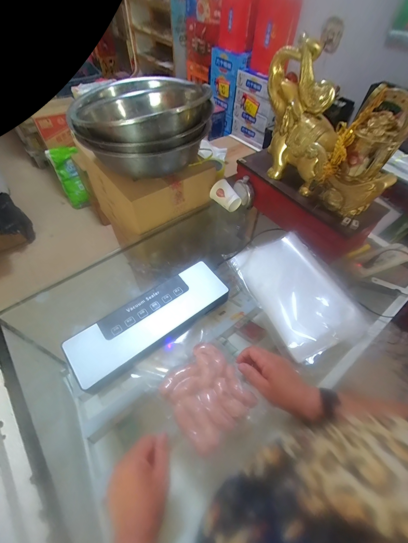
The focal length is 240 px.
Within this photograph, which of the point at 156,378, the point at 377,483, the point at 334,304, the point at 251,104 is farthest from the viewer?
the point at 251,104

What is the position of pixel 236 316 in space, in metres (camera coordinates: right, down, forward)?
(0.104, 0.147, 0.792)

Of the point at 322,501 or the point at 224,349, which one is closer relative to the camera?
the point at 322,501

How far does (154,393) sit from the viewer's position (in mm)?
459

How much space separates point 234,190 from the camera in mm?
773

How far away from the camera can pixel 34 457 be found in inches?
16.43

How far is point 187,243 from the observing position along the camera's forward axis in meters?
1.00

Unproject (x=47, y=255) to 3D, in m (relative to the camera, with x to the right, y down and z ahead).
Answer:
(-1.196, -0.125, 1.859)

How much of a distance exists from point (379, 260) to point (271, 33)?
195.2 centimetres

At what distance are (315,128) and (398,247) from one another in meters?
0.40

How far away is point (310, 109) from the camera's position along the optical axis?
1.873 ft

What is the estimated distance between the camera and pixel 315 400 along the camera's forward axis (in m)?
0.41

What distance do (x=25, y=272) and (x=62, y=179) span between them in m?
0.81

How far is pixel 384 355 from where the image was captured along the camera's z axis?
1416mm

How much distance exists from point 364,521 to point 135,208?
2.168 feet

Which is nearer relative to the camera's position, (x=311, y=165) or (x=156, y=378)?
(x=156, y=378)

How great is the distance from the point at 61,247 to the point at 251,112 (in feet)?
5.98

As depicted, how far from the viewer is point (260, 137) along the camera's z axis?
1972 millimetres

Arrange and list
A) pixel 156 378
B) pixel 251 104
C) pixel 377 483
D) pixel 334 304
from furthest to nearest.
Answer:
pixel 251 104
pixel 334 304
pixel 156 378
pixel 377 483

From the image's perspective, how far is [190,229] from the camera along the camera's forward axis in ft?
3.10

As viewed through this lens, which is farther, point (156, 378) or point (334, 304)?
point (334, 304)

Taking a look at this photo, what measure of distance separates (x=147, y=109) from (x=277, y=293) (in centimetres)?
63.6

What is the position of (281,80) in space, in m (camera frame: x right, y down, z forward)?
(0.188, -0.465, 0.591)
